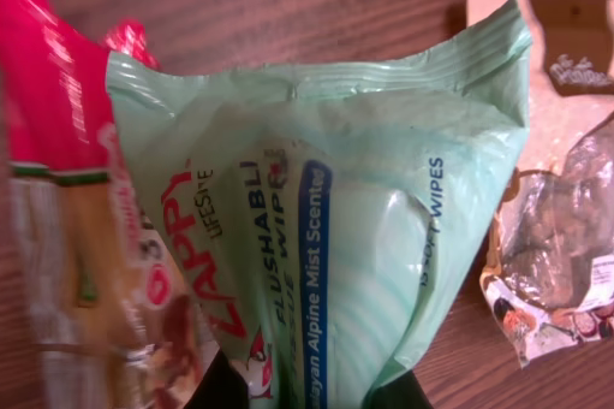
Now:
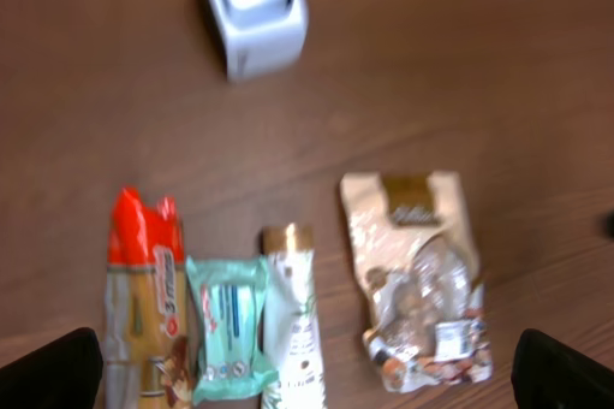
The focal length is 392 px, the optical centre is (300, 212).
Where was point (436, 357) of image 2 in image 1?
[579, 307]
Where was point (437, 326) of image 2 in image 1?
[592, 262]
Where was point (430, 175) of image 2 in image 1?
[609, 0]
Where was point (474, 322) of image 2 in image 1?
out of view
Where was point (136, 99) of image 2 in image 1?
out of view
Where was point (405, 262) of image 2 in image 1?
[557, 156]
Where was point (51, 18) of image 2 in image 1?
out of view
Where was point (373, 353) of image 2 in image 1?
[491, 301]
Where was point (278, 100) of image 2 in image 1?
out of view
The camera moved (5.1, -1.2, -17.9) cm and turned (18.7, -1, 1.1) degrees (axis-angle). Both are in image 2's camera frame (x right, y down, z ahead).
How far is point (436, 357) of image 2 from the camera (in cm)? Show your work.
In image 1: (579, 307)
Lens distortion: small
With the camera's turn undone = (579, 307) rotated by (-18.7, 1, -1.1) degrees = (636, 456)
Parallax in x = 636 - 436 = 200 px
Pixels from centre = 636 - 300 = 336 px
Depth = (focal length × move right - pixels from centre × move ahead) / parallax = (392 × 5.1 - 336 × (-17.9)) / 200 = (1999.2 - (-6014.4)) / 200 = 8013.6 / 200 = 40.1 cm
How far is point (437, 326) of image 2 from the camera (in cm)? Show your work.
In image 1: (592, 262)
Lens distortion: small
With the camera's turn undone = (592, 262) rotated by (-18.7, 1, -1.1) degrees = (636, 398)
Parallax in x = 636 - 437 = 199 px
Pixels from centre = 636 - 300 = 336 px
Depth = (focal length × move right - pixels from centre × move ahead) / parallax = (392 × 5.1 - 336 × (-17.9)) / 199 = (1999.2 - (-6014.4)) / 199 = 8013.6 / 199 = 40.3 cm
